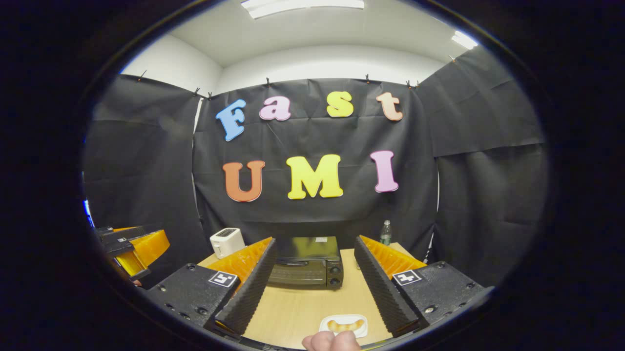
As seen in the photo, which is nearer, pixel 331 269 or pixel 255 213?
pixel 331 269

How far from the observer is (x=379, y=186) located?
970 mm

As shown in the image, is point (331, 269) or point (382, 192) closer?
point (331, 269)

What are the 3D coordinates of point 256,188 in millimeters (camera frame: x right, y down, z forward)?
(-382, 74, 984)

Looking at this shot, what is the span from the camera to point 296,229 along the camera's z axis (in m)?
0.979

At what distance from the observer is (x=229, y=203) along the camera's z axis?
0.914 m

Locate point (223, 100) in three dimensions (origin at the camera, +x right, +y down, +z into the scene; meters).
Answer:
(-0.692, -0.692, 0.904)

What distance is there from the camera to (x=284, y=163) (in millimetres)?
1010

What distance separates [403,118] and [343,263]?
121.4 centimetres

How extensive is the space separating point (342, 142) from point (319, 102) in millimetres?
391

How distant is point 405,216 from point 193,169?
1516mm

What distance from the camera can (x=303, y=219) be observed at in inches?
38.80

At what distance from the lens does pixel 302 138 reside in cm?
101.3

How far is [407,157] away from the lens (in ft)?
3.219

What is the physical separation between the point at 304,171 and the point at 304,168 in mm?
25

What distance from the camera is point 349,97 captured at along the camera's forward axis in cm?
102.7
